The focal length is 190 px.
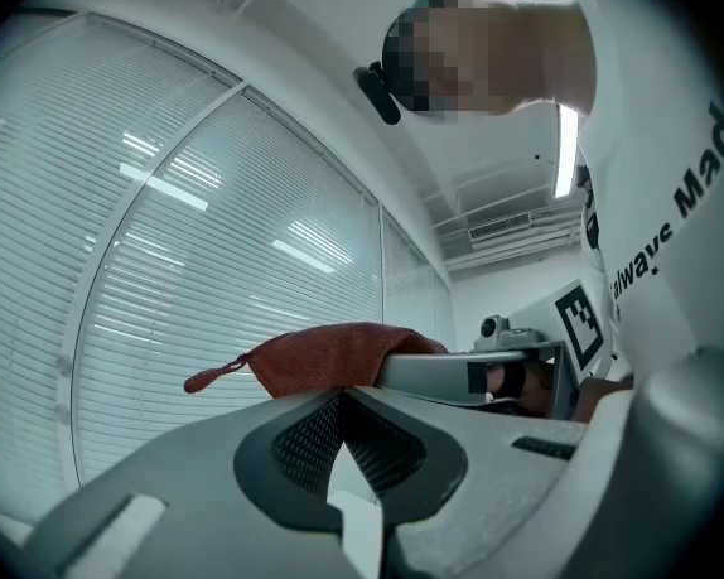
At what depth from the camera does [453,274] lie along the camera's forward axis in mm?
3301

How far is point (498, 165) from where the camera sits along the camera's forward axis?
1.885 metres

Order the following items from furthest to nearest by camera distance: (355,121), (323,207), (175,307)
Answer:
(355,121) → (323,207) → (175,307)

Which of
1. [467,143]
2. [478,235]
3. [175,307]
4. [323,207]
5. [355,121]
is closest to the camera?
[175,307]

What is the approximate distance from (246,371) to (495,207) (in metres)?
3.508

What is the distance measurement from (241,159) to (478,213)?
323.7cm

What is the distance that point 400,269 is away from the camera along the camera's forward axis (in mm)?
1360

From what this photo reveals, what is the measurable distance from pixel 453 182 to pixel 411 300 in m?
1.881

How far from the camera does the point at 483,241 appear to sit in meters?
2.595

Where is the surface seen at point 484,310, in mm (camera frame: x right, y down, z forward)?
(1934, 323, 2728)

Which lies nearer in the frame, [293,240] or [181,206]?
[181,206]

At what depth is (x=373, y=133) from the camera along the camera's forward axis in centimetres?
171.9

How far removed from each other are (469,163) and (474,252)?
4.546 ft

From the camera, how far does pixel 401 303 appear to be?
49.45 inches

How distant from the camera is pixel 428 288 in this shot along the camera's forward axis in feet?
6.169

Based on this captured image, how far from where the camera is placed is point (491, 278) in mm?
2966

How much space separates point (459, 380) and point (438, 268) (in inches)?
100.19

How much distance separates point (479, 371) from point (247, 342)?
52.9cm

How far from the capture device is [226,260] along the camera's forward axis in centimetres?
44.9

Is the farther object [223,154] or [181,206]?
[223,154]

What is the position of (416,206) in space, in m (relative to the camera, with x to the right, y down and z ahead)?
(0.701, -1.055, 2.286)

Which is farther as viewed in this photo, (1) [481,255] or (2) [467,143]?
(1) [481,255]

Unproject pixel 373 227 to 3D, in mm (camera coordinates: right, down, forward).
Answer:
(78, -390, 1174)
